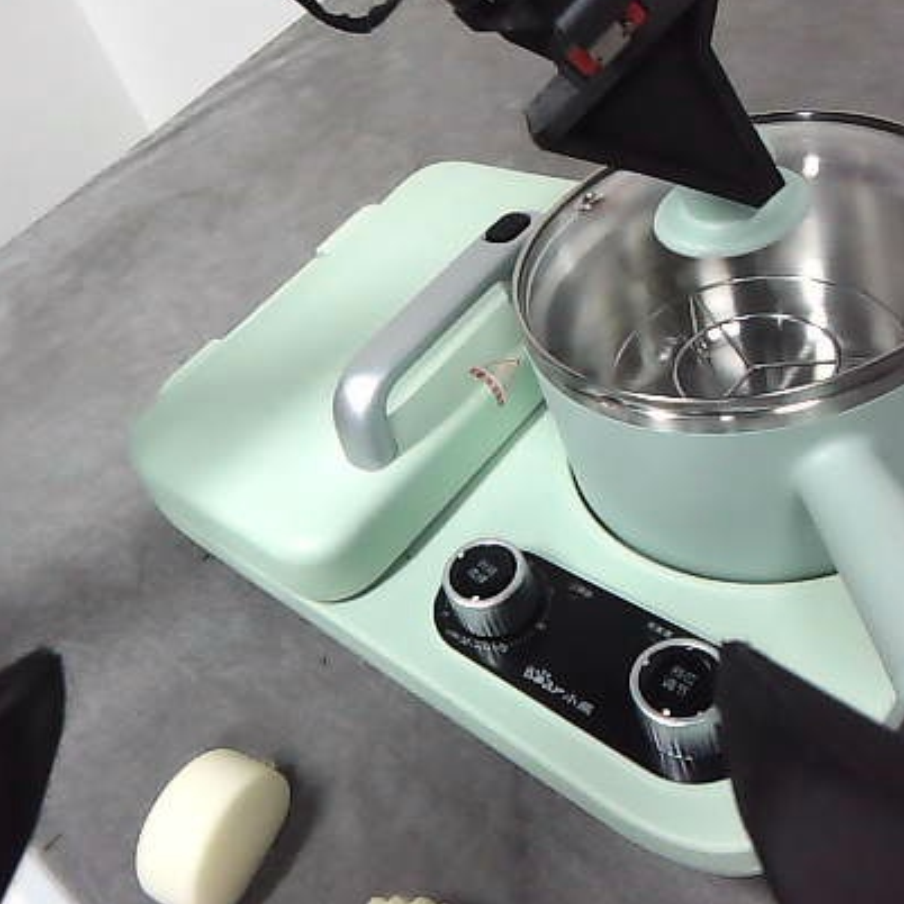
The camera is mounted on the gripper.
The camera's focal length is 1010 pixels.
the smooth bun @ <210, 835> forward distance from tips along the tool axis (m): 0.202
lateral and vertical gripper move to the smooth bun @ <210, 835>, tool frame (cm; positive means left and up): 6.9, -21.0
